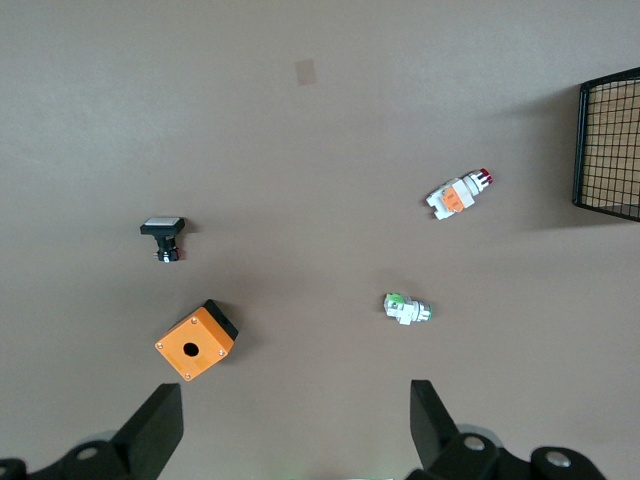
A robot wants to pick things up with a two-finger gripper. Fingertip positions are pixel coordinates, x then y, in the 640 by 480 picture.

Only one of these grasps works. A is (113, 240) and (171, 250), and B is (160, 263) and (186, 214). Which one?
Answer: B

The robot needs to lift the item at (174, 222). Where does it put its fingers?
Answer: [[135, 230], [194, 240]]

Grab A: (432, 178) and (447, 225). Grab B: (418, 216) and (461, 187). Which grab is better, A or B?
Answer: A

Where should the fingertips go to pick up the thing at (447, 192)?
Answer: [[447, 172], [468, 209]]

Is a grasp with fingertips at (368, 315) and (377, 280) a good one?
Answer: No

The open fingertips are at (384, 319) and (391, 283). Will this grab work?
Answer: Yes

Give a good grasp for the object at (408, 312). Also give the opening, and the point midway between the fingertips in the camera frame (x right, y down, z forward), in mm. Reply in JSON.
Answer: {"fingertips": [[379, 296], [432, 317]], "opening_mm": 85, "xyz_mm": [119, 90, 557]}

